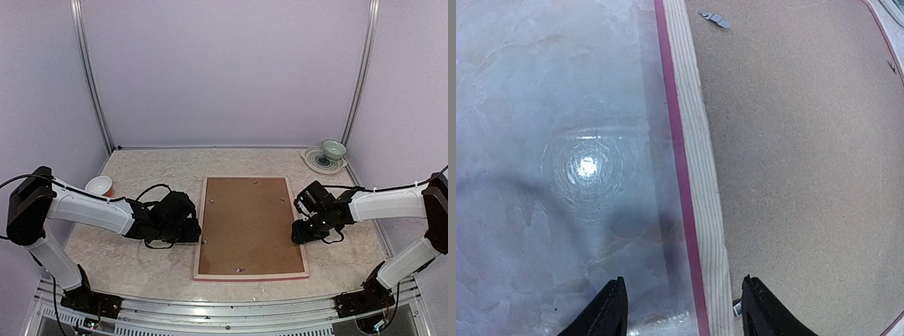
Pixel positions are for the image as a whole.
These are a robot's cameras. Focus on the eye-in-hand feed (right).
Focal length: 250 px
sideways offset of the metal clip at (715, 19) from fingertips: 2.3 centimetres to the right
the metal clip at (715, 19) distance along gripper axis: 11.2 centimetres
